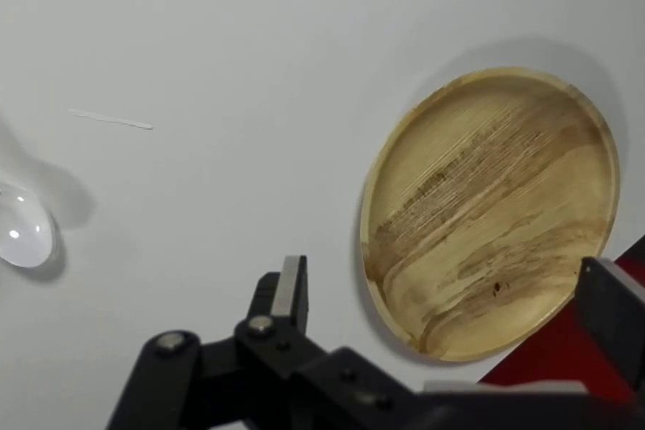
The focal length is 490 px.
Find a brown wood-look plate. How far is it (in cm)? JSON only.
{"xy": [491, 197], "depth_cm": 44.1}
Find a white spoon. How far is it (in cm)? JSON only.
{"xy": [11, 219], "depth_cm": 30.8}
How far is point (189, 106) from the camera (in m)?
0.337
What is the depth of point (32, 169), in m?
0.316
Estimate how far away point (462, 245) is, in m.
0.446
